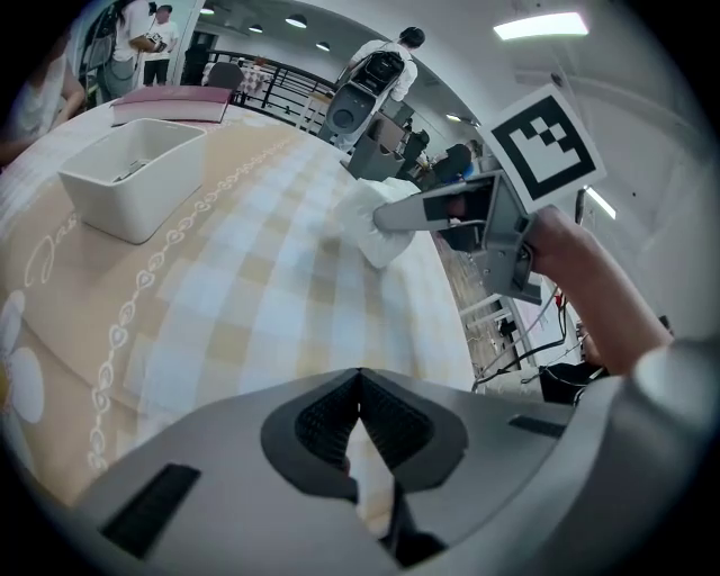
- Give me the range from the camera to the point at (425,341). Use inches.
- 9.5 inches
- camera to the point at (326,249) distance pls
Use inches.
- 8.6 inches
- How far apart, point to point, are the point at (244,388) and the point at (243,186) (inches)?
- 9.6 inches
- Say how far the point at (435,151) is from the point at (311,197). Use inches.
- 208.9 inches
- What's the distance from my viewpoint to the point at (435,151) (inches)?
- 142.9 inches
